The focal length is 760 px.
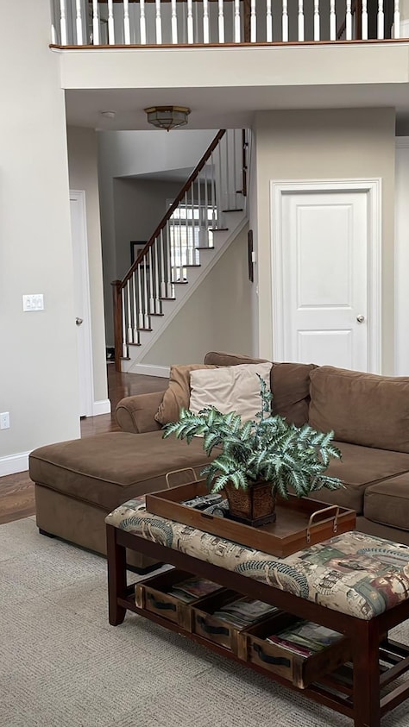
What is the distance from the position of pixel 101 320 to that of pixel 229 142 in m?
2.56

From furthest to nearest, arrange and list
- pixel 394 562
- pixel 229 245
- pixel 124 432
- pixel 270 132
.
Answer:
pixel 229 245
pixel 270 132
pixel 124 432
pixel 394 562

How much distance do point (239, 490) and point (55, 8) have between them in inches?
195

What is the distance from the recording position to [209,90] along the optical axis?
17.8 ft

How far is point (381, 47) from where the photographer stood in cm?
527

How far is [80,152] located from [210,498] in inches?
190

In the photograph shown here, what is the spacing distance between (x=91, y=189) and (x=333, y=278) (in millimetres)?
2356

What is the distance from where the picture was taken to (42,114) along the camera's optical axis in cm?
516

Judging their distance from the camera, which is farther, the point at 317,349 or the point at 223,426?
the point at 317,349

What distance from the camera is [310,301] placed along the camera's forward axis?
6.37m

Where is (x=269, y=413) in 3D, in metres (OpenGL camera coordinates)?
(0.32, -0.25, -3.73)

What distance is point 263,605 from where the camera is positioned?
8.62ft

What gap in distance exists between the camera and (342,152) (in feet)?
20.3

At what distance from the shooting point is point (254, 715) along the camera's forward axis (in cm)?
228

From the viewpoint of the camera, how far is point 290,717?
2.26 meters

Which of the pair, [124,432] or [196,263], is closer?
[124,432]

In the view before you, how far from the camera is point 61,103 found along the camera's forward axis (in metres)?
5.25

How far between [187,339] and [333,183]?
327 centimetres

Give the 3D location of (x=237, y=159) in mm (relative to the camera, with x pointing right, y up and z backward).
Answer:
(359, 2210, -8116)

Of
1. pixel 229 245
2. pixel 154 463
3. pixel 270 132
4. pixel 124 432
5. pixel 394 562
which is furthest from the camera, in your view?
pixel 229 245

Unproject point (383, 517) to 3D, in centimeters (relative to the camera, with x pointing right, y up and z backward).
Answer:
(73, -62, -307)

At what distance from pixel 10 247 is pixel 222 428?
3001 millimetres

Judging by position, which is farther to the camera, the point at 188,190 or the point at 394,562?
the point at 188,190
